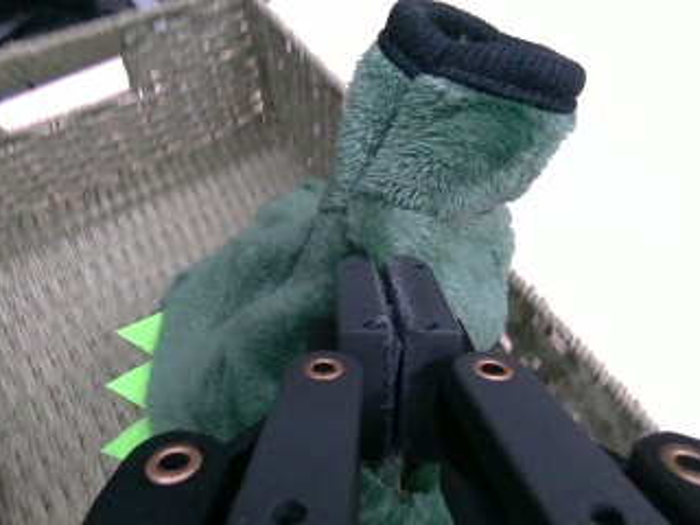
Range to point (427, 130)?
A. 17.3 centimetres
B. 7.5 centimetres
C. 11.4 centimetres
C
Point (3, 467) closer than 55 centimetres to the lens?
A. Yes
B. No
A
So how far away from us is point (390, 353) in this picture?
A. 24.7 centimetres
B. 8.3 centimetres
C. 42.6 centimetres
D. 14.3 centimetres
B
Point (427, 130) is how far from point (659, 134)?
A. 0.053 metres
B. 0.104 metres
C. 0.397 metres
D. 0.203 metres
C
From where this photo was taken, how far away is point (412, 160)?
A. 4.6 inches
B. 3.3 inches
A
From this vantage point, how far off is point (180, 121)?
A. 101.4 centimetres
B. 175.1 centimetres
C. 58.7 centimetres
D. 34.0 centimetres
D
